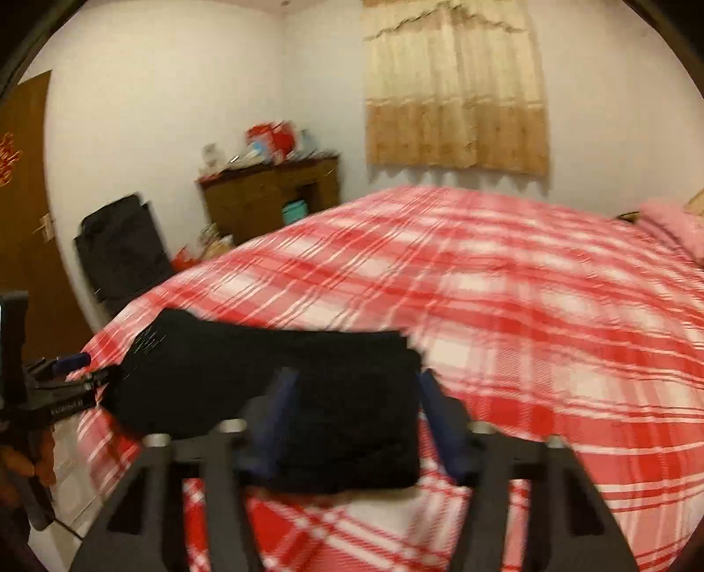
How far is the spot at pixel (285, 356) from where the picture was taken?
Around 0.224 m.
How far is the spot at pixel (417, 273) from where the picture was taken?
Around 0.423 m.
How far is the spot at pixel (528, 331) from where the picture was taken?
Around 0.271 m.
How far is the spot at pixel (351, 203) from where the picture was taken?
Around 0.975 m.
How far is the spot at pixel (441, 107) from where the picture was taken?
Around 1.612 m.
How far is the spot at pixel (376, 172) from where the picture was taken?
Around 2.237 m.
